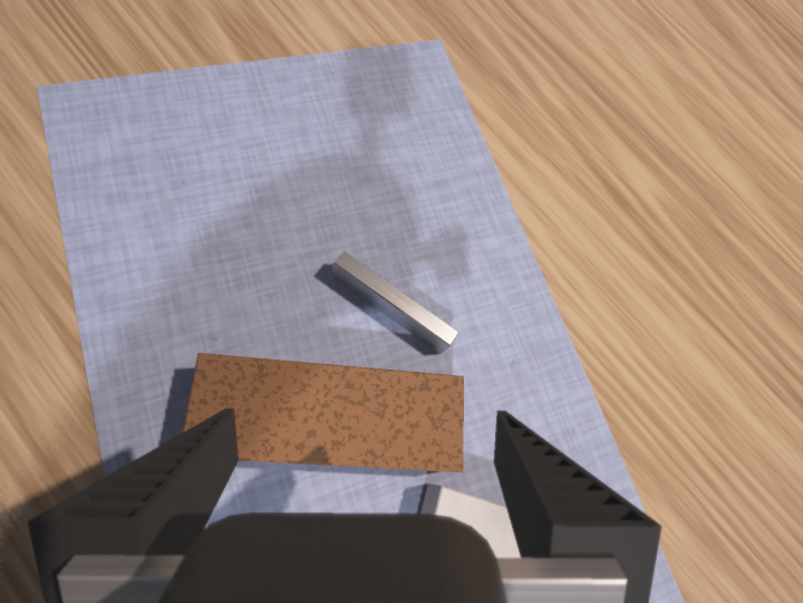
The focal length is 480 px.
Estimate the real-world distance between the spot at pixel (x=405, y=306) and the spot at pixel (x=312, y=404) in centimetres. 8
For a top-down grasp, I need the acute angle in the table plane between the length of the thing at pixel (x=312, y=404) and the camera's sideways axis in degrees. 3
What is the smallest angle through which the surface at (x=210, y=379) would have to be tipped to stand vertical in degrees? 90
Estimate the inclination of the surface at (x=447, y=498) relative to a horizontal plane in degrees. 0
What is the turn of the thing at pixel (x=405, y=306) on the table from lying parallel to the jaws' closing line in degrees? 34
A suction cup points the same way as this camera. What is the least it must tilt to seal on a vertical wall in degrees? 69
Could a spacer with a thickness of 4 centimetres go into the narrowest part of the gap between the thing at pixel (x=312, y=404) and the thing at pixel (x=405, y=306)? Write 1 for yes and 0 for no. 0
